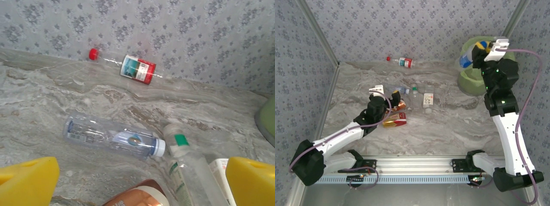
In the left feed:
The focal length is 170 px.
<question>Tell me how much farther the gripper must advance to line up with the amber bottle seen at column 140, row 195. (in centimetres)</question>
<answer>7.8 centimetres.</answer>
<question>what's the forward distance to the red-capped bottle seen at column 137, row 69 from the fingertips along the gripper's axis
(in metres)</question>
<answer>Roughly 0.390 metres.</answer>
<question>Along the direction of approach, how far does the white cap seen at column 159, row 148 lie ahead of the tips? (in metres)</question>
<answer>Around 0.173 metres to go.</answer>
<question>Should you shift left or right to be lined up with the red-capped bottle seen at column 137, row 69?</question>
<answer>That's left.</answer>
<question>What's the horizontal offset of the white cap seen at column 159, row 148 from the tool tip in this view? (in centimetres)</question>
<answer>Estimate: 3.3 centimetres to the right.</answer>
